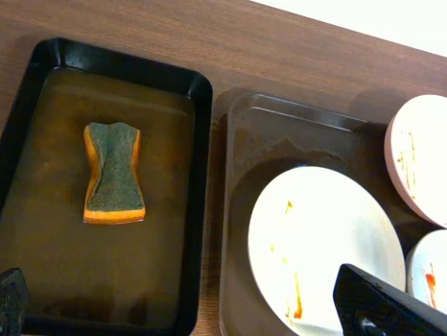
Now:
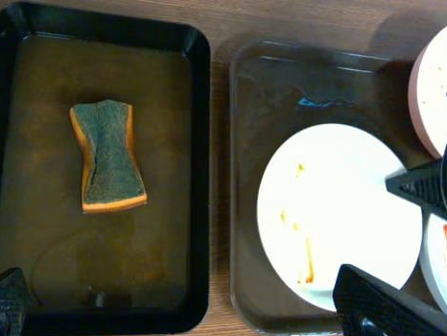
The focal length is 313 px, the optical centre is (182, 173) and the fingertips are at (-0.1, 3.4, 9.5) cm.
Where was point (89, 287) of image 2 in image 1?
[80, 294]
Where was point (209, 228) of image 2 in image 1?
[202, 253]
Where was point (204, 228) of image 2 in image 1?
[197, 251]
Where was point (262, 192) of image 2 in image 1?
[253, 221]
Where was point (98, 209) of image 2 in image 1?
[97, 220]
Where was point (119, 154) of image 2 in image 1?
[124, 169]
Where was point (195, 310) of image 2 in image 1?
[180, 327]
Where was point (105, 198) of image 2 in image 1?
[107, 206]
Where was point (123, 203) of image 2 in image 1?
[122, 214]
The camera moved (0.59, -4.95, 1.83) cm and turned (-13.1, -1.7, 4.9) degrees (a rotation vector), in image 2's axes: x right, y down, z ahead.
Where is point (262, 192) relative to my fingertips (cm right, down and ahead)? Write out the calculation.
Same point in image 1: (253, 221)
Lens distortion: small
Corrected for the turn = (253, 221) rotated by (13.1, 1.7, -4.9) degrees = (263, 143)
Disparity in y = 143 - 192 = -49 px
Pixels from centre = 143 - 173 = -30 px
Depth = (focal length × move down - pixels from centre × move ahead) / disparity = (313 × (-4.95) - (-30) × 1.83) / (-49) = (-1549.35 - (-54.9)) / (-49) = -1494.45 / (-49) = 30.5 cm
Right of the camera = (x - centre x) × depth / focal length = (262 - 182) × 30.5 / 313 = 7.8 cm
Down from the camera = (y - centre y) × depth / focal length = (192 - 173) × 30.5 / 313 = 1.9 cm
Offset = (right, down, depth) - fingertips = (7.8, 1.9, 30.5) - (-0.1, 3.4, 9.5) = (7.9, -1.5, 21.0) cm
Between the fingers? no
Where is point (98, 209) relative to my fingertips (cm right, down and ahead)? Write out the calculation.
Same point in image 1: (97, 220)
Lens distortion: small
Corrected for the turn = (97, 220) rotated by (13.1, 1.7, -4.9) degrees = (109, 155)
Disparity in y = 155 - 209 = -54 px
Pixels from centre = 155 - 173 = -18 px
Depth = (focal length × move down - pixels from centre × move ahead) / disparity = (313 × (-4.95) - (-18) × 1.83) / (-54) = (-1549.35 - (-32.94)) / (-54) = -1516.41 / (-54) = 28.1 cm
Right of the camera = (x - centre x) × depth / focal length = (98 - 182) × 28.1 / 313 = -7.5 cm
Down from the camera = (y - centre y) × depth / focal length = (209 - 173) × 28.1 / 313 = 3.2 cm
Offset = (right, down, depth) - fingertips = (-7.5, 3.2, 28.1) - (-0.1, 3.4, 9.5) = (-7.4, -0.2, 18.6) cm
Between the fingers? no
